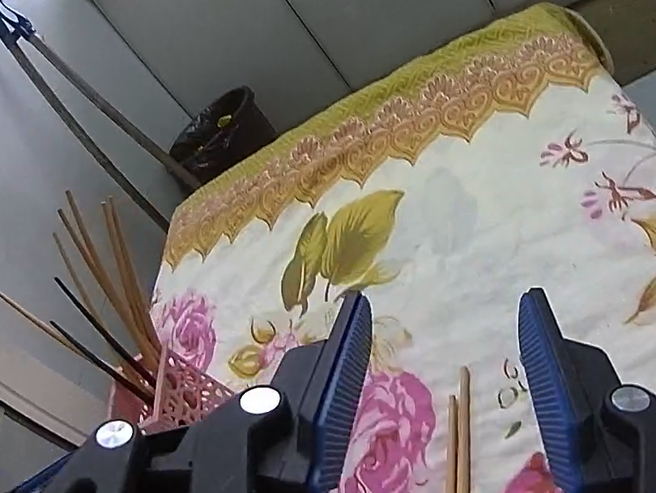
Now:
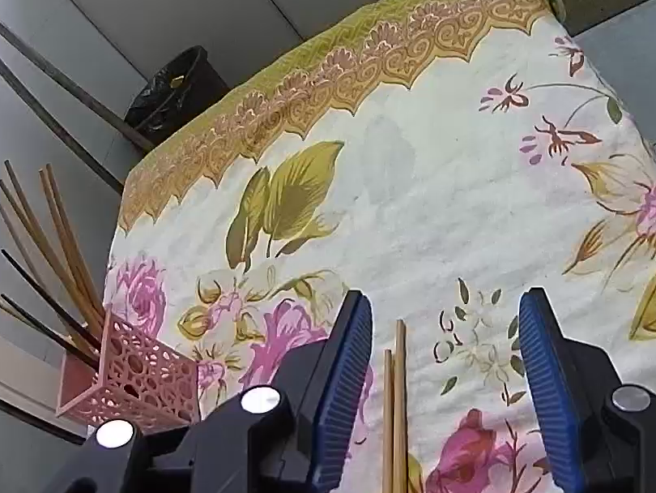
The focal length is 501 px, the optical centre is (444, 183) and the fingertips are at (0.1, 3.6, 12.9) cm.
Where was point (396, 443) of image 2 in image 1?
[458, 484]
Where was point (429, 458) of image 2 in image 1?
out of view
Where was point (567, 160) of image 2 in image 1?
[627, 215]
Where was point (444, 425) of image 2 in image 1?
[507, 467]
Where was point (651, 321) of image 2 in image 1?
out of view
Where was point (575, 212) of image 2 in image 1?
[635, 265]
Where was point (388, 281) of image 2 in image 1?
[451, 329]
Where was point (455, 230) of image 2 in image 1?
[518, 281]
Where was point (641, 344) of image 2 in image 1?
out of view
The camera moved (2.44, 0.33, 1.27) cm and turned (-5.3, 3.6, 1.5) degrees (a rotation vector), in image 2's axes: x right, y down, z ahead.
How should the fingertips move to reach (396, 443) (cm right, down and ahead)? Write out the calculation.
Match in image 1: (458, 484)
Lens distortion: too large to triangulate
Depth by eye: about 26.1 cm
Right of the camera: about -2.8 cm
Down from the camera: about 15.0 cm
From the fingertips = (right, down, depth) - fingertips = (-2.8, 15.0, 26.1) - (0.1, 3.6, 12.9) = (-2.9, 11.4, 13.2) cm
Between the fingers? no
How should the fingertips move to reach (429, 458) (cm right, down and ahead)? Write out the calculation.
Match in image 1: out of view, so can't triangulate
Depth by eye: about 24.9 cm
Right of the camera: about -0.8 cm
Down from the camera: about 15.3 cm
From the fingertips = (right, down, depth) - fingertips = (-0.8, 15.3, 24.9) - (0.1, 3.6, 12.9) = (-0.9, 11.7, 12.0) cm
Between the fingers? no
